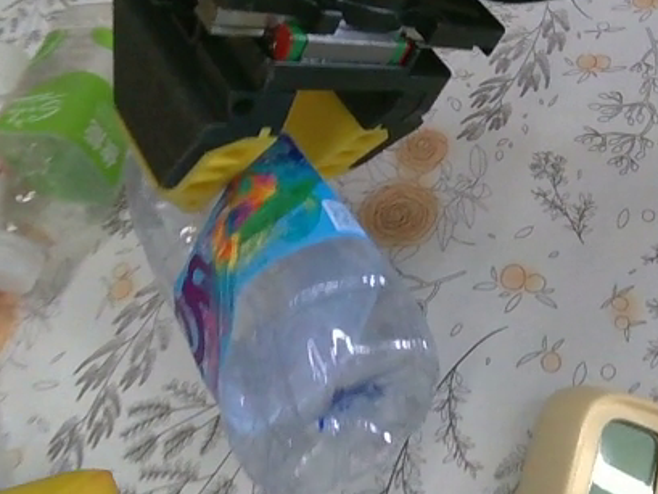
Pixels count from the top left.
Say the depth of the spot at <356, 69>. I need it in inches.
6.5 in
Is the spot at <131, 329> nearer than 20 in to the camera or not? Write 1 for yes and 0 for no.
1
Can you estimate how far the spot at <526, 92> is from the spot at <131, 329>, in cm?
23.4 cm
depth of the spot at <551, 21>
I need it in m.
0.351 m
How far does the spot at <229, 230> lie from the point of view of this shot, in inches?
7.5 in
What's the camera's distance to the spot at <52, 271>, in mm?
338 mm
